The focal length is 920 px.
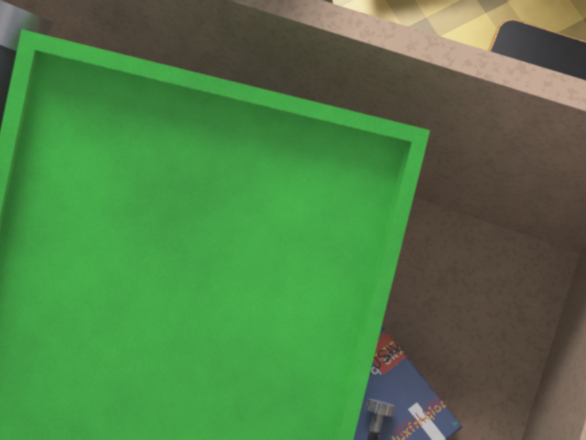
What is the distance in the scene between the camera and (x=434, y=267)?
1.738ft

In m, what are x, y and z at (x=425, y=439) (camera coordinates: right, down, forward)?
(0.068, 0.113, 0.471)

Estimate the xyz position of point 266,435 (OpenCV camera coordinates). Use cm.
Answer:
(-1.1, 8.7, 37.1)

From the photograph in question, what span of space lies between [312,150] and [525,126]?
10.8 centimetres

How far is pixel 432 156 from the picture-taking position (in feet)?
1.56

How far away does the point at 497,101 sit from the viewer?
395 mm

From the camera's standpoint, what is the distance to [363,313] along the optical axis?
371mm

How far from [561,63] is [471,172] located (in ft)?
0.42

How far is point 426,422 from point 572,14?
0.28 metres

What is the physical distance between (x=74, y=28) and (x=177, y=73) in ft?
0.61

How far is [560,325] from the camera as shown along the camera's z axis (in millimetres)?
498

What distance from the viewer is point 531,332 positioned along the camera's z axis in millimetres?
513

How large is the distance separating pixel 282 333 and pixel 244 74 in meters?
0.16

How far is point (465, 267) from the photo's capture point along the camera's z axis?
528mm

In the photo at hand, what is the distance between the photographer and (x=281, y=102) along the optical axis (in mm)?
348

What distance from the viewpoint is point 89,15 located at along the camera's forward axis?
0.48 metres

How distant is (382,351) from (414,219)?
91mm

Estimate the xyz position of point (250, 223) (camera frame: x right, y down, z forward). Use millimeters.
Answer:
(-17, 1, 360)
